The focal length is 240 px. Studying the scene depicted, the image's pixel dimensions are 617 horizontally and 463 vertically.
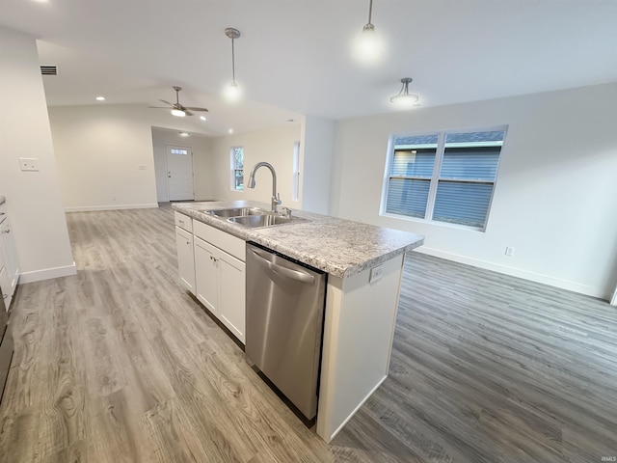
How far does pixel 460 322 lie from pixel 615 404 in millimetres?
946

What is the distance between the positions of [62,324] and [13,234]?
1.37 m

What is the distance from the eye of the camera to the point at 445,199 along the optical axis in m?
4.14

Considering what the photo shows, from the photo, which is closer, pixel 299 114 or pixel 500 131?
pixel 500 131

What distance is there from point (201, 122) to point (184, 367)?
807 centimetres

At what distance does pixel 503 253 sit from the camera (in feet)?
11.6

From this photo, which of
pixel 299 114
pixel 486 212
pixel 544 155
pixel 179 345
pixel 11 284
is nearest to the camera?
pixel 179 345

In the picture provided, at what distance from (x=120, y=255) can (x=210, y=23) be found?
3.26m

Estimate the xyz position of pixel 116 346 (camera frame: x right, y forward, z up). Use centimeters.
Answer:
(-141, 175, -84)

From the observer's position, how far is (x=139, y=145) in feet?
22.9

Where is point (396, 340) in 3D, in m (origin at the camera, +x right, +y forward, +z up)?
(0.74, 1.99, -0.91)

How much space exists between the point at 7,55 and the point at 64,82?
2604 mm

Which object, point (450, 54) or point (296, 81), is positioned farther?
point (296, 81)

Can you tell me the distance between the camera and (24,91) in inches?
92.5

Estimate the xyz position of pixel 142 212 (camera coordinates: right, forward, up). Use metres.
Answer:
(-4.65, 6.68, 0.53)

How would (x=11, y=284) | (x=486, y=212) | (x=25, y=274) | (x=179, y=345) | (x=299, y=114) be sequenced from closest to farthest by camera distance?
(x=179, y=345) → (x=11, y=284) → (x=25, y=274) → (x=486, y=212) → (x=299, y=114)

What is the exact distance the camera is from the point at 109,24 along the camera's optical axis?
8.05 feet

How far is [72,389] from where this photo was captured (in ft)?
4.58

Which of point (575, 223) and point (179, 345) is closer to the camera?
point (179, 345)

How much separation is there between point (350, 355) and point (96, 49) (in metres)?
4.47

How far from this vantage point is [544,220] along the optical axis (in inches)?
125

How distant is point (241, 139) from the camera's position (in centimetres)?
799

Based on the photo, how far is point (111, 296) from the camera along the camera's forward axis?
7.95 ft
